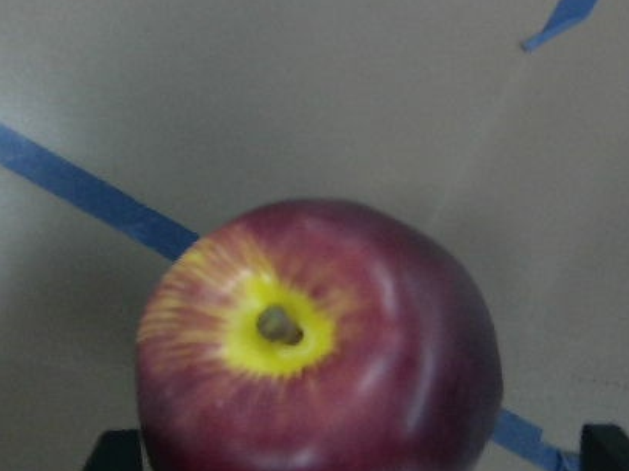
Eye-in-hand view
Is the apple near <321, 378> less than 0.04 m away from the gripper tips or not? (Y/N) Y.
